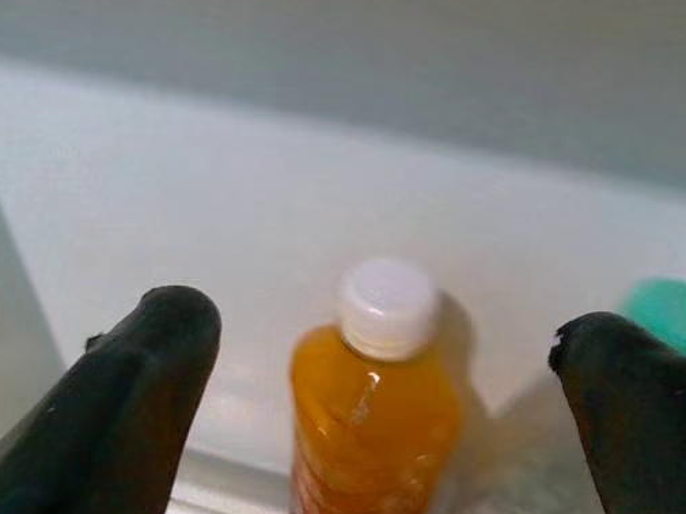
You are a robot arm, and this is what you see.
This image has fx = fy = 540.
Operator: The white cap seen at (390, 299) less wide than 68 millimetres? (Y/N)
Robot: Y.
